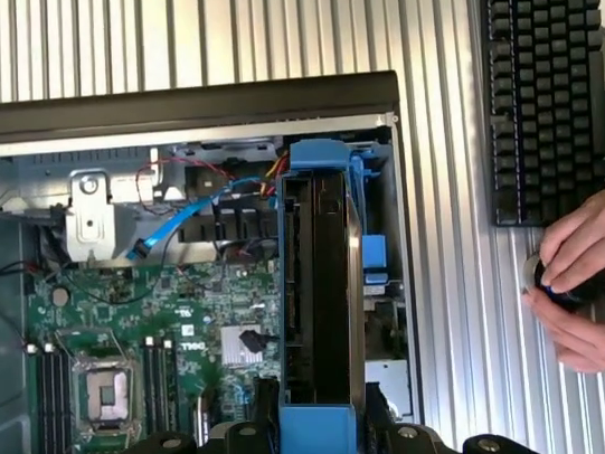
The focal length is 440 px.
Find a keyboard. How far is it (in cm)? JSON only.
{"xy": [548, 130], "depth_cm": 47.4}
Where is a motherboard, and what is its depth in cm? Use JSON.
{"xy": [143, 350], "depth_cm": 49.0}
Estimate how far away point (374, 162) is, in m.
0.39
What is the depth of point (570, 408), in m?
0.49
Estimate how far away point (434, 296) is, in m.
0.50
